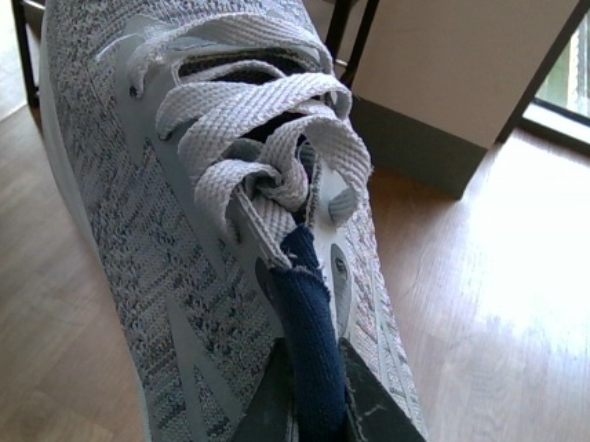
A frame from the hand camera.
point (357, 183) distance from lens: 111 mm
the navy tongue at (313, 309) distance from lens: 81 mm
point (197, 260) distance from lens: 109 mm
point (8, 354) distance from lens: 606 mm
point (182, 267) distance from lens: 111 mm
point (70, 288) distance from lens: 684 mm
